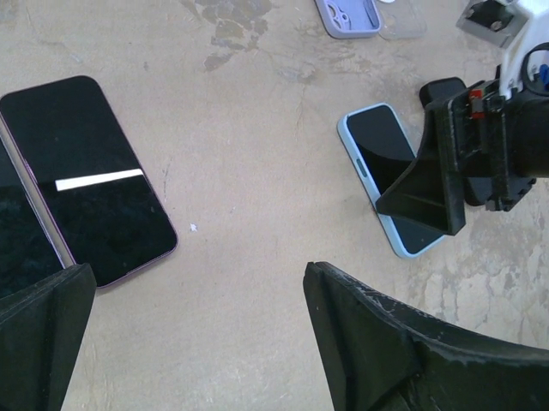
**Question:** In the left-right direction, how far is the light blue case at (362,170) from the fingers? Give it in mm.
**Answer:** 143 to the right

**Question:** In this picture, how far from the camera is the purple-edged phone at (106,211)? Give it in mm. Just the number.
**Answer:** 250

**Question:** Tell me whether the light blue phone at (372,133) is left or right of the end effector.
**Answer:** right

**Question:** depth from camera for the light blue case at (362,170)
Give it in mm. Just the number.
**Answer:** 350

